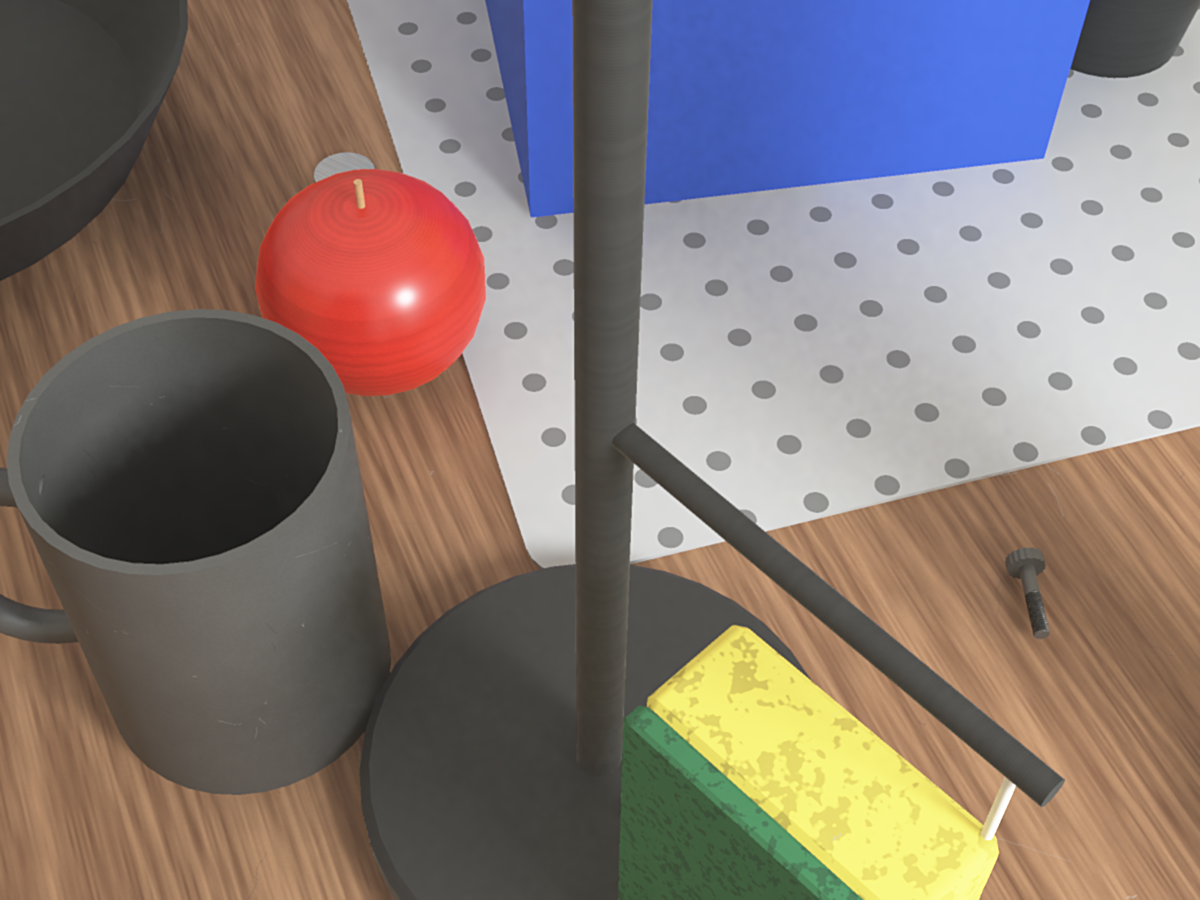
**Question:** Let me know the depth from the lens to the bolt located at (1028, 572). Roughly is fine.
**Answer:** About 20 inches.

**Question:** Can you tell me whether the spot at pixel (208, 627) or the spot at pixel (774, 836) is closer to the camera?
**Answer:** The spot at pixel (774, 836).

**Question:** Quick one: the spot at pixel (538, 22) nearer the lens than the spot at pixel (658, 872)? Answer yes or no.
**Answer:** No.

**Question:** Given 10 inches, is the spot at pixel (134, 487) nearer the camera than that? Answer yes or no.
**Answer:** No.

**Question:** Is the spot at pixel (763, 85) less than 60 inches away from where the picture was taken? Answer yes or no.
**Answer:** Yes.

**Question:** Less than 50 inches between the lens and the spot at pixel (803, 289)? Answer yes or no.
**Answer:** Yes.

